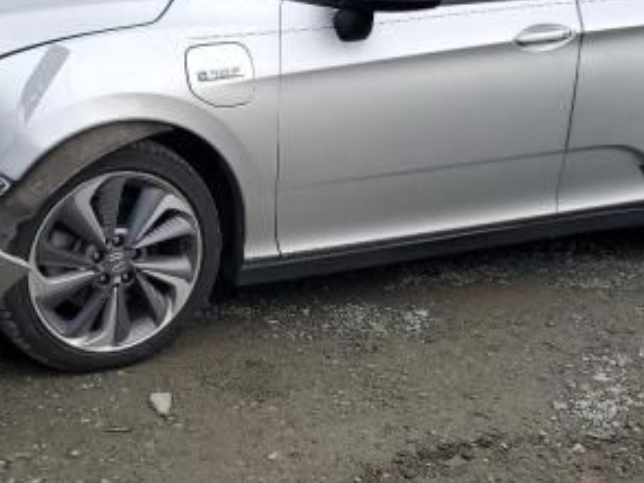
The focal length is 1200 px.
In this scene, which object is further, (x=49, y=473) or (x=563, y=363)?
(x=563, y=363)

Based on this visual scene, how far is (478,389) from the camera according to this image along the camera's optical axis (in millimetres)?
3777

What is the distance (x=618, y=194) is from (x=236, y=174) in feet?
5.88

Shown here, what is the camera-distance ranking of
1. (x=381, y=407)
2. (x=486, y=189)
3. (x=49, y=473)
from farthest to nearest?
1. (x=486, y=189)
2. (x=381, y=407)
3. (x=49, y=473)

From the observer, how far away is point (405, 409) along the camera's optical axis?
11.8ft

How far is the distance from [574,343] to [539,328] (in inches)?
6.1

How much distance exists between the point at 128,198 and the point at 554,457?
1436 mm

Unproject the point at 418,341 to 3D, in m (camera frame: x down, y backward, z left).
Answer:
(0.34, -4.11, -0.33)

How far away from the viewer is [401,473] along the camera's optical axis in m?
3.22

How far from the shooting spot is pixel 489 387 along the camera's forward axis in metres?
3.80

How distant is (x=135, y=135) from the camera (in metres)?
3.42

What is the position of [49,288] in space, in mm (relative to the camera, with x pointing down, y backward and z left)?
(136, -3405, 784)

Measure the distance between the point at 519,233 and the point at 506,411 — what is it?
41.1 inches

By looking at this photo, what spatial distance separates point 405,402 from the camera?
3.64 m

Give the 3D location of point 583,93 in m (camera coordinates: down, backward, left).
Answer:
(-0.54, -4.42, -0.95)

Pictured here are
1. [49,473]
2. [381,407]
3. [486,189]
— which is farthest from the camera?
[486,189]

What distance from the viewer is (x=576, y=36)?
436 cm

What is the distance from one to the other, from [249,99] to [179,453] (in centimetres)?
110

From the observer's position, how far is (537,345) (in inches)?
164

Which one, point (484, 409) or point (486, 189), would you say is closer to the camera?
point (484, 409)

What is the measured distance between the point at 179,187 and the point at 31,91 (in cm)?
55

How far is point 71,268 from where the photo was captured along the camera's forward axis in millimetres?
3456

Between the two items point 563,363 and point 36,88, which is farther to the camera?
point 563,363
